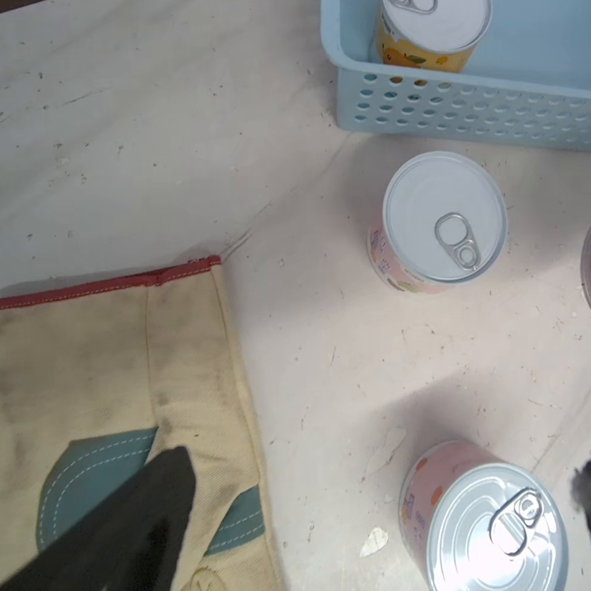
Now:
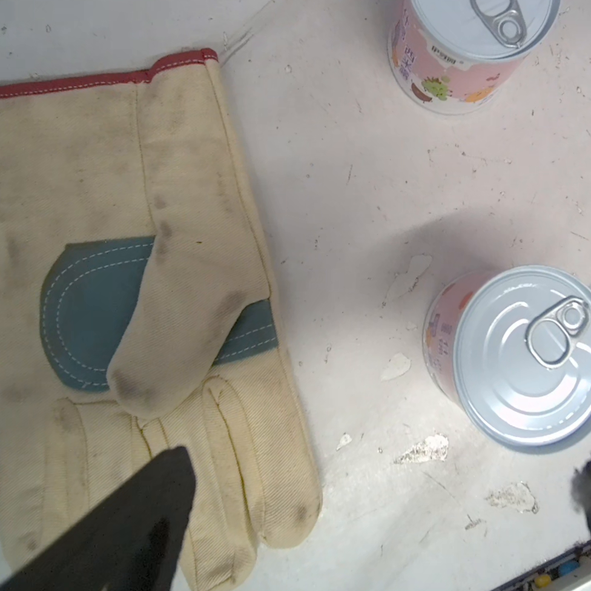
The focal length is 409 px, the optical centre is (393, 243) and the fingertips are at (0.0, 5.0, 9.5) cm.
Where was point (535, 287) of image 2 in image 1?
[496, 480]
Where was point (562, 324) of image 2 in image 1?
[520, 516]
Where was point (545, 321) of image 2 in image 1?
[505, 514]
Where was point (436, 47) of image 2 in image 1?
[408, 270]
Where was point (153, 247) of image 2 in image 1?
[153, 441]
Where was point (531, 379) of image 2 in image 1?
[495, 571]
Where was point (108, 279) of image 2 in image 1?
[108, 474]
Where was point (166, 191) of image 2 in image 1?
[169, 387]
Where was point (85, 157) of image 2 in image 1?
[96, 356]
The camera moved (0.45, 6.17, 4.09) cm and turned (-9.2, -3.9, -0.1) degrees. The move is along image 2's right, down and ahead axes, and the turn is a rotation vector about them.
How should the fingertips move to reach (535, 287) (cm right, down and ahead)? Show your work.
In image 1: (496, 480)
Lens distortion: small, but non-square pixels can throw off triangulation
Depth by eye ~ 18.0 cm
Right of the camera = (x - centre x) * depth / focal length = (535 - 393) * 18.0 / 409 = 6.2 cm
Down from the camera = (y - centre y) * depth / focal length = (287 - 243) * 18.0 / 409 = 1.9 cm
Offset = (right, down, depth) - fingertips = (6.2, 1.9, 18.0) - (0.0, 5.0, 9.5) = (6.2, -3.1, 8.5) cm
If I closed now, would that point be between the fingertips? no
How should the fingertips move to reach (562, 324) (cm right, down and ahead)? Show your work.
In image 1: (520, 516)
Lens distortion: small, but non-square pixels can throw off triangulation
Depth by eye ~ 17.9 cm
Right of the camera = (x - centre x) * depth / focal length = (562 - 393) * 17.9 / 409 = 7.4 cm
Down from the camera = (y - centre y) * depth / focal length = (324 - 243) * 17.9 / 409 = 3.5 cm
Offset = (right, down, depth) - fingertips = (7.4, 3.5, 17.9) - (0.0, 5.0, 9.5) = (7.4, -1.5, 8.4) cm
If I closed now, would that point be between the fingertips? no
